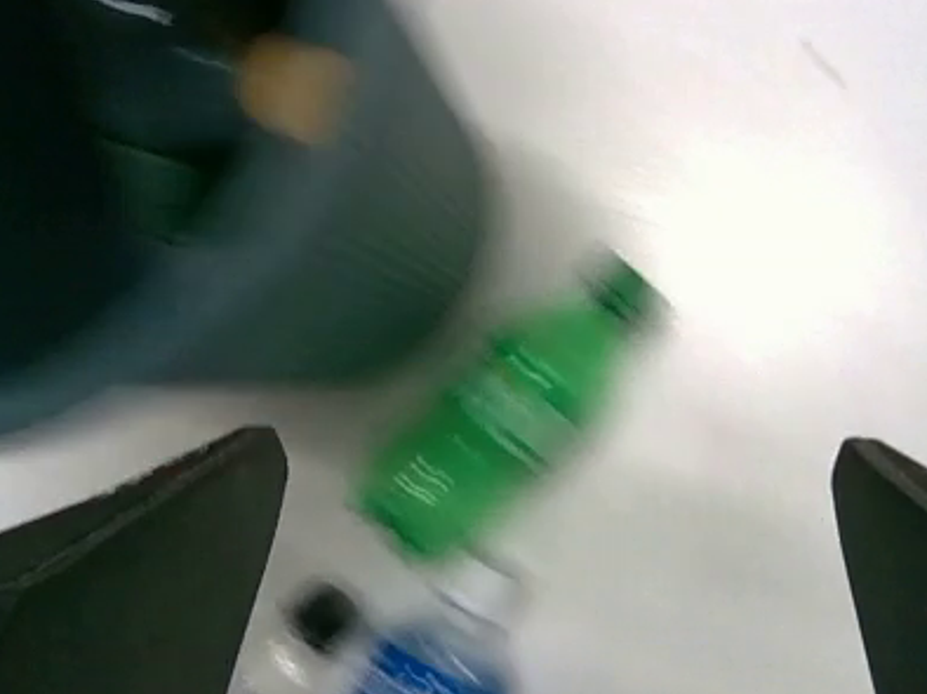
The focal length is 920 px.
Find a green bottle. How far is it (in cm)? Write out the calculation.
Location: (441, 483)
Opposite edges: (393, 535), (641, 277)
Apparent size = √((641 - 393)² + (535 - 277)²) = 358 px
Real size ≈ 15.9 cm
Depth = focal length · real size / apparent size = 920 · 15.9 / 358 = 40.9 cm
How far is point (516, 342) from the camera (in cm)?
39.0
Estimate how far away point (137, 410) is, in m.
0.471
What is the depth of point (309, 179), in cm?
22.5
